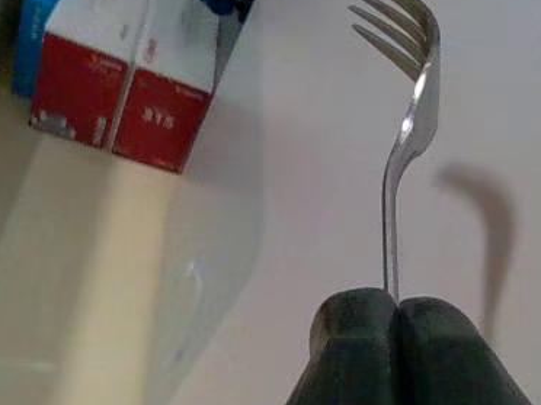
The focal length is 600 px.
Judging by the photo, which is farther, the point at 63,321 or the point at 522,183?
the point at 63,321

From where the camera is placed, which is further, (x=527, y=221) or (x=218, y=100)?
(x=218, y=100)

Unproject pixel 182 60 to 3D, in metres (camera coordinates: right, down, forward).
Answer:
(-0.108, -0.177, 0.784)

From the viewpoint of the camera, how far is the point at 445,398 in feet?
0.21

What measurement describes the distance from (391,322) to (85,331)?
626 mm

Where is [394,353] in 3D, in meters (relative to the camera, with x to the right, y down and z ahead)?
(0.016, 0.020, 0.074)

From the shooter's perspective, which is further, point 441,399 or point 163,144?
point 163,144

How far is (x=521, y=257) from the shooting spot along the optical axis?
0.14 m

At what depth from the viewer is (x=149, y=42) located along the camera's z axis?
783 mm

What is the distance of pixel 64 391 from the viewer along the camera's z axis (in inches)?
23.91

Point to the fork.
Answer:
[423, 109]

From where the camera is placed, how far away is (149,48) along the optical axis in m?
0.78

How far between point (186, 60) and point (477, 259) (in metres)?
0.68

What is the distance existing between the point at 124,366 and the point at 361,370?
2.037ft

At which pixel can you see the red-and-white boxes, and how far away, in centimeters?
[112,76], 75.8 centimeters

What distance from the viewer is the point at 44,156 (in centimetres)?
79.3

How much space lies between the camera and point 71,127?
0.81m

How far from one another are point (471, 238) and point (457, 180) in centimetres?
2.2

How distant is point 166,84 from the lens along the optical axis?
762 mm
